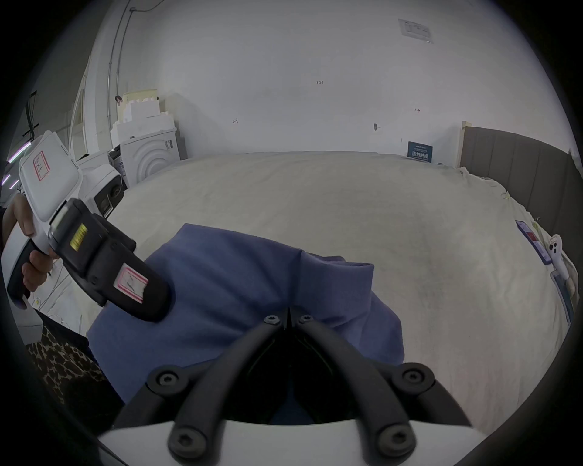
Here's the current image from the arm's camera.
Q: Now determine: point <354, 165> or point <310, 127>, which is farther from the camera? Reply in plain English.
A: Point <310, 127>, I'd say.
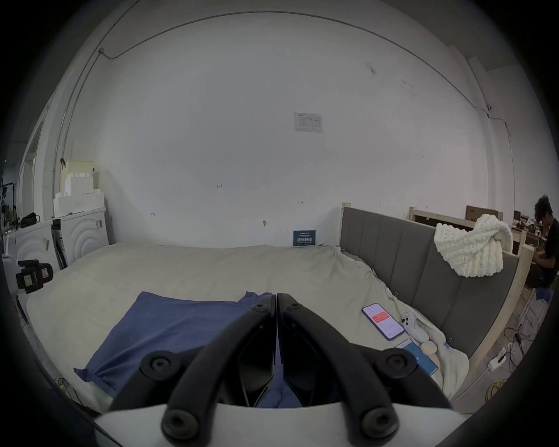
Q: Now determine: point <298, 97> or point <317, 276>, which is farther from the camera? Reply in plain English.
A: Point <298, 97>, I'd say.
